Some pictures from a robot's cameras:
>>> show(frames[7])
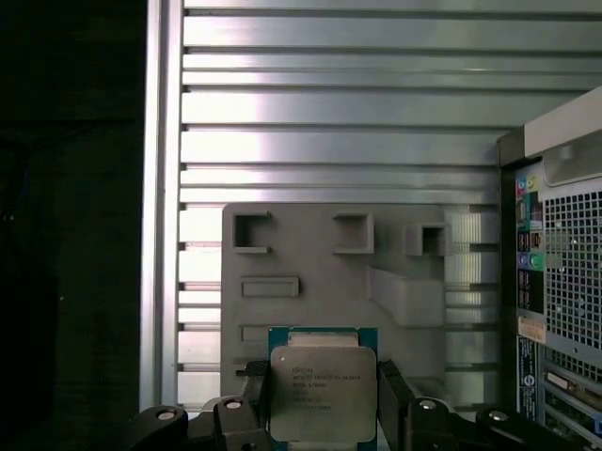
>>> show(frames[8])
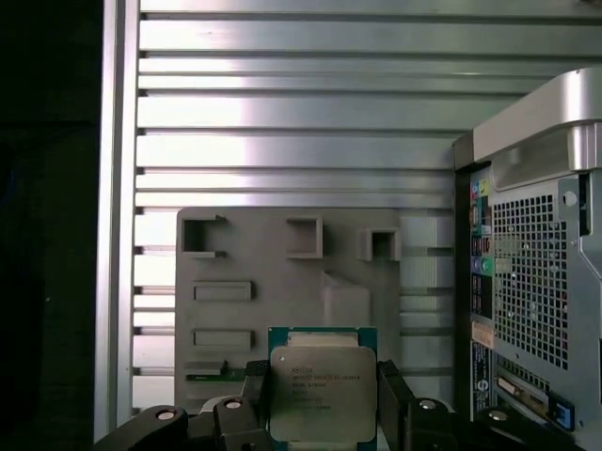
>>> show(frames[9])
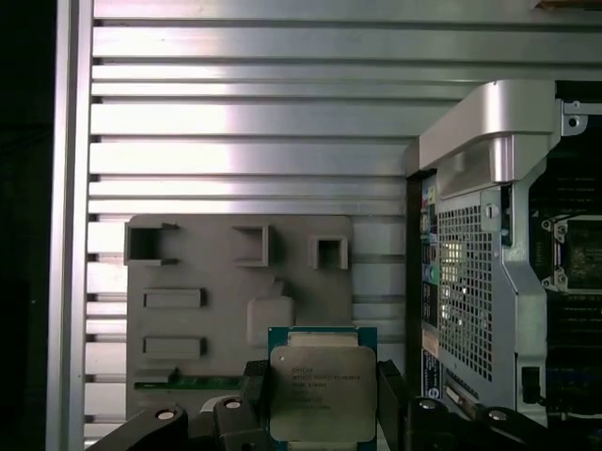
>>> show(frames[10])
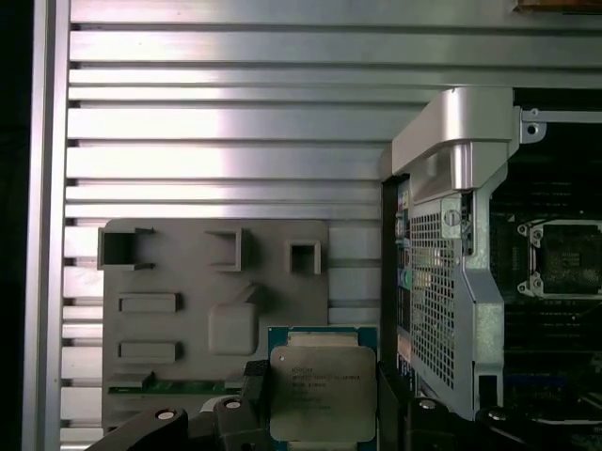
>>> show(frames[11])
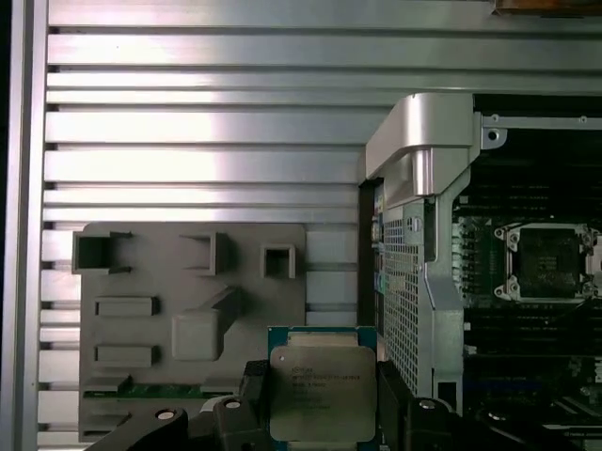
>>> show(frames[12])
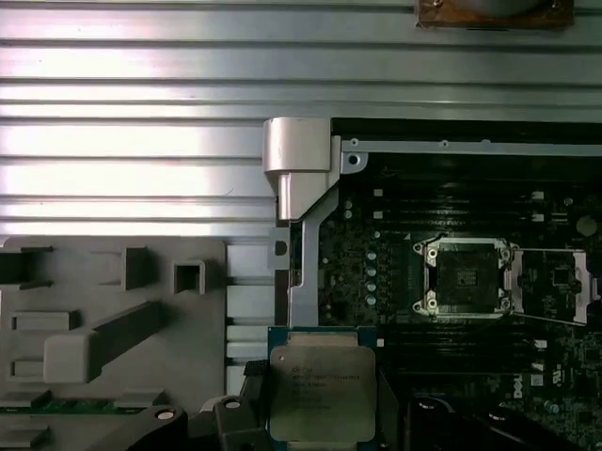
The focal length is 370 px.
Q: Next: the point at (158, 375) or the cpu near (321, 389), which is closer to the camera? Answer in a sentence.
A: Of the cpu near (321, 389) and the point at (158, 375), the one nearer the lens is the cpu near (321, 389).
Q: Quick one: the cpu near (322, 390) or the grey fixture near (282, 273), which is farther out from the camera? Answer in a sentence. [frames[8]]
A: Comparing the cpu near (322, 390) and the grey fixture near (282, 273), the more distant object is the grey fixture.
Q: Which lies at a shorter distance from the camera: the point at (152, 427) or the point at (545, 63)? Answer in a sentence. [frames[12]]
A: In the comparison between the point at (152, 427) and the point at (545, 63), the closer to the camera is the point at (152, 427).
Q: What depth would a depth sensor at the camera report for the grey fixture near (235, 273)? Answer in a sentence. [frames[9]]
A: Along the camera's viewing axis, the grey fixture near (235, 273) is 36.3 centimetres out.
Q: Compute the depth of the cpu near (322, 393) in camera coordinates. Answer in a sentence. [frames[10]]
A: The cpu near (322, 393) lies at roughly 14.8 centimetres from the camera.
